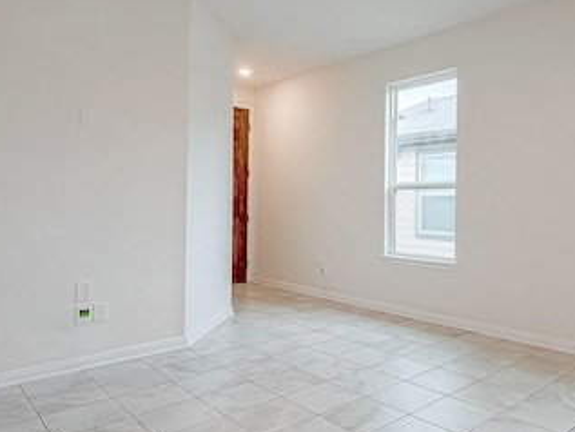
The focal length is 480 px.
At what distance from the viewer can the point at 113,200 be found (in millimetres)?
3738

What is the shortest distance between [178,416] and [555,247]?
2.84 meters

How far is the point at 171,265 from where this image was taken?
158 inches

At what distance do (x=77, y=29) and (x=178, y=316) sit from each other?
2.17 metres

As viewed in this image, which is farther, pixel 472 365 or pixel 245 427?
pixel 472 365

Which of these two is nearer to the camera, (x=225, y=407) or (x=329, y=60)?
(x=225, y=407)

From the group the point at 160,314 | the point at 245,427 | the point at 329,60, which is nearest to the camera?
the point at 245,427

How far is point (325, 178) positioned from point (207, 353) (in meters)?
2.63

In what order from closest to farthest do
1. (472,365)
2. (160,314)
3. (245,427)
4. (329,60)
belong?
(245,427) < (472,365) < (160,314) < (329,60)

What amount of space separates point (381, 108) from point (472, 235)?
68.4 inches

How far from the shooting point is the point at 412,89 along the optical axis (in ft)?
15.9

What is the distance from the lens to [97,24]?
364 centimetres

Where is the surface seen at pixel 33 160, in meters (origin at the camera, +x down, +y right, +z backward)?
(-0.36, -1.55, -3.46)

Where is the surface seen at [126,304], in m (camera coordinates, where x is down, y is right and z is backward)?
(0.63, -1.10, -3.81)

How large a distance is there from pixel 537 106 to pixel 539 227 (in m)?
0.98

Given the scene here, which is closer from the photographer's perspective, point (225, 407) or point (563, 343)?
point (225, 407)

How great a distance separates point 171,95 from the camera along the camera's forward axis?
156 inches

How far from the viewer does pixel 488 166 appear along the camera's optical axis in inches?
155

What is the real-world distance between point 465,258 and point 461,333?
66 cm

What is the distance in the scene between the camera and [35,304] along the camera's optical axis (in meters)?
3.50

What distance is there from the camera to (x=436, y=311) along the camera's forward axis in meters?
4.42

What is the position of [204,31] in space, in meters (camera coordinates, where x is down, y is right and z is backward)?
(-1.57, -0.65, -4.30)

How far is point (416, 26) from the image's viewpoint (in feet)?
14.0
